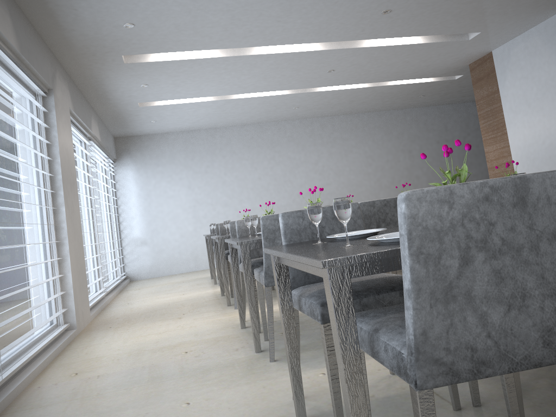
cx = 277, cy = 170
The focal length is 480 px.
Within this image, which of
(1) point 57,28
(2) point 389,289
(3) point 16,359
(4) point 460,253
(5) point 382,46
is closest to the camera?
(4) point 460,253

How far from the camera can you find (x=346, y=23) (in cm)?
465

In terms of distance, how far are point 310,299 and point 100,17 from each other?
10.2 feet

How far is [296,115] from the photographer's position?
870cm

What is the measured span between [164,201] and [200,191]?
637 millimetres

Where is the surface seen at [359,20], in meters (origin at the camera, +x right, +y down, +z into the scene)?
(0.79, -1.45, 4.65)

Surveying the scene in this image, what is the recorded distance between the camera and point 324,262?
1082 millimetres

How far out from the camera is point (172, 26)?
418cm

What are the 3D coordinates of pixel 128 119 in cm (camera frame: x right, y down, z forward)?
(-226, -77, 726)

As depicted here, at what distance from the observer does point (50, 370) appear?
2988mm

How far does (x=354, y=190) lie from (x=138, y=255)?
411cm

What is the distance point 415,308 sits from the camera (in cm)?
92

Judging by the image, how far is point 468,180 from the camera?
967 cm

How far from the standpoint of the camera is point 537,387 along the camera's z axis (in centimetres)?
174

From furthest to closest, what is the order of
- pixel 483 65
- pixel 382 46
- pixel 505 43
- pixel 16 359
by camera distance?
1. pixel 483 65
2. pixel 505 43
3. pixel 382 46
4. pixel 16 359

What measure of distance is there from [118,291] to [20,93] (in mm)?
3671

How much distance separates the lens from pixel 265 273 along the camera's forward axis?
2.57m

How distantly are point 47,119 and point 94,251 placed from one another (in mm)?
2367

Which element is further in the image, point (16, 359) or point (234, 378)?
point (16, 359)

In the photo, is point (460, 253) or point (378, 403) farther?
point (378, 403)

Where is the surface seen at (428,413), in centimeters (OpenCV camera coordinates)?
(29, 46, 91)

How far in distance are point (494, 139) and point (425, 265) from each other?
6206 millimetres

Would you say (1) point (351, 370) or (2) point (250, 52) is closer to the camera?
(1) point (351, 370)
